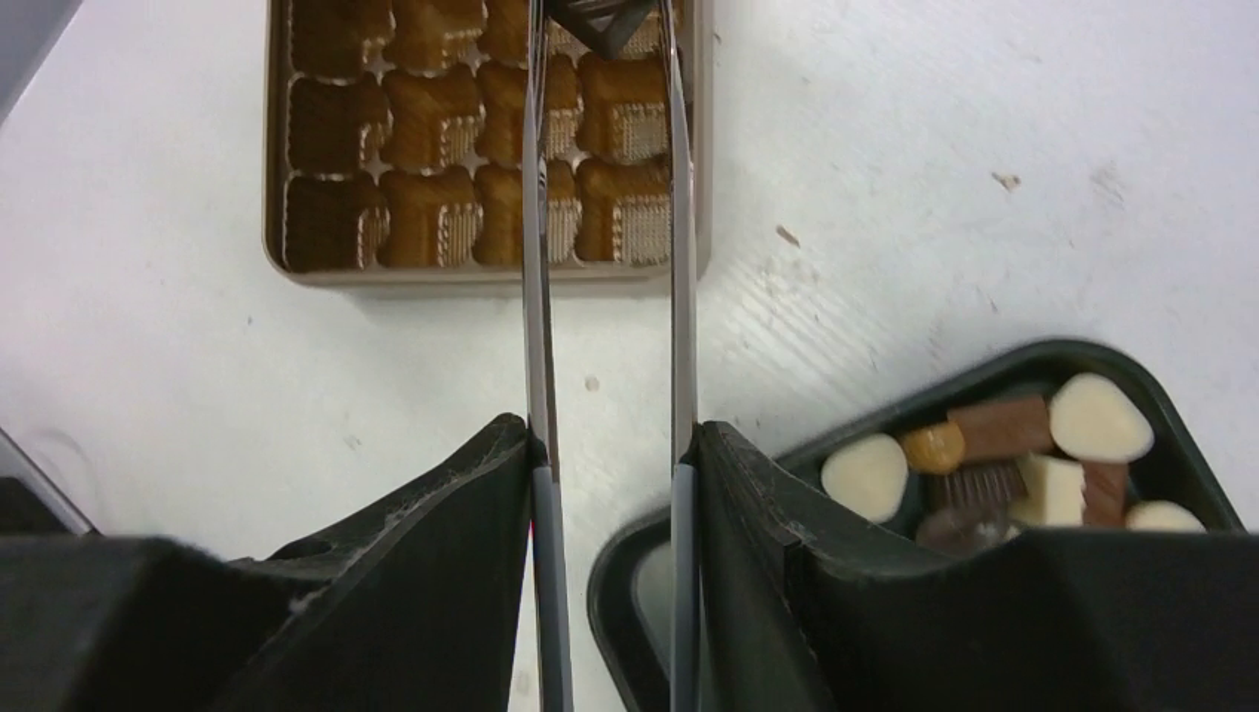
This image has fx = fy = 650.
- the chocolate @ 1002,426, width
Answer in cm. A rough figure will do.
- 2 cm.
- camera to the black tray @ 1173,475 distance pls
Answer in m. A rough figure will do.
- 0.24 m.
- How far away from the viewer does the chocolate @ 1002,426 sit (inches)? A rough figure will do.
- 10 in.
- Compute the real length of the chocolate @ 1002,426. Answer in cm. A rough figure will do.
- 3 cm.
